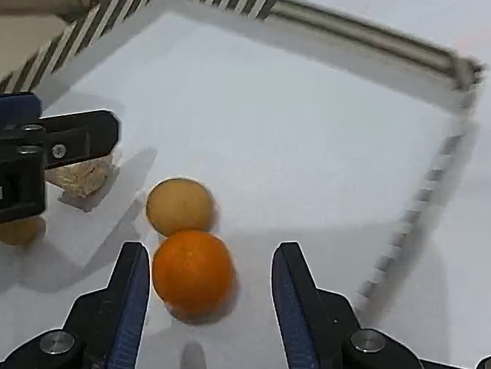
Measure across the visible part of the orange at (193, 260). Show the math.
Actual span ~ 3.2 cm
Endpoints: (193, 230), (193, 316)
Span in pixels = 316 - 230 = 86 px
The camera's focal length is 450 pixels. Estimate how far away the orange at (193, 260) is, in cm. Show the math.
Distance from the camera = focal length * actual span / span in pixels = 450 * 3.2 / 86 = 16.7 cm
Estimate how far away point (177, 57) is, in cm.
27.9
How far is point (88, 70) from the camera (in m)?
0.29
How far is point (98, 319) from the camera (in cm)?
8.7
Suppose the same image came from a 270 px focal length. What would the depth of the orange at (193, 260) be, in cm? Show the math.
Distance from the camera = focal length * actual span / span in pixels = 270 * 3.2 / 86 = 10.0 cm
